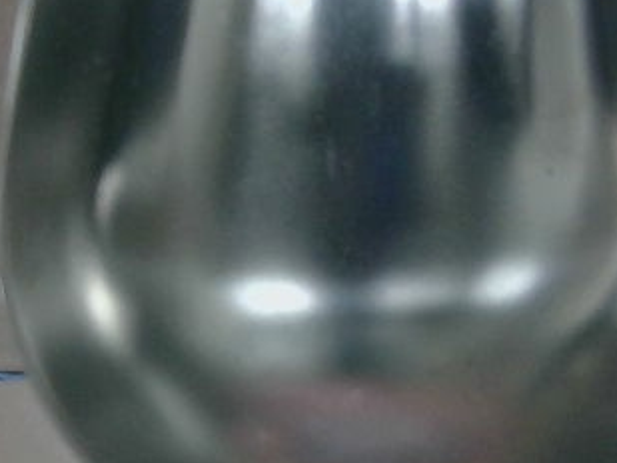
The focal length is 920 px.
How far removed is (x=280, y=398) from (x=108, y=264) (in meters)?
0.025

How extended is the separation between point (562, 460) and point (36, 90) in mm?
78

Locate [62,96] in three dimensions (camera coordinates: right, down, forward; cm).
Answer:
(-3.0, -1.6, 11.2)

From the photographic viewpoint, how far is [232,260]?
0.097 m

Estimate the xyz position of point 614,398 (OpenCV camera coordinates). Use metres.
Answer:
(0.035, 0.019, 0.106)

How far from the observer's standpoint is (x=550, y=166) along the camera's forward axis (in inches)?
3.95

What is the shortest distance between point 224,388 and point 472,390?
0.026 meters

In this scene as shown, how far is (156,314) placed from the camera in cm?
10.2

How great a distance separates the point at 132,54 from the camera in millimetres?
104

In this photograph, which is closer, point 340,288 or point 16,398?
point 340,288

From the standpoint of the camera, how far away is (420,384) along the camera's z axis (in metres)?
0.097

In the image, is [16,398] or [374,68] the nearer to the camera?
[374,68]

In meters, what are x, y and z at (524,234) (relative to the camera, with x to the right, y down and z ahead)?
(0.023, 0.000, 0.099)

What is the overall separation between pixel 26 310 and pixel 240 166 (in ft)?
0.136

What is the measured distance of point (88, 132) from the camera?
0.108 meters

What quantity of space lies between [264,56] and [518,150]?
2.9cm

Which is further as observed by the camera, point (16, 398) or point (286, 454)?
point (16, 398)

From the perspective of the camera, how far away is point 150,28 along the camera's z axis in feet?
0.338

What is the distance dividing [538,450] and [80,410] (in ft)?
0.182

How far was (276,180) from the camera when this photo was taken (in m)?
0.096

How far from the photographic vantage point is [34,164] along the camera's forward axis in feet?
0.379
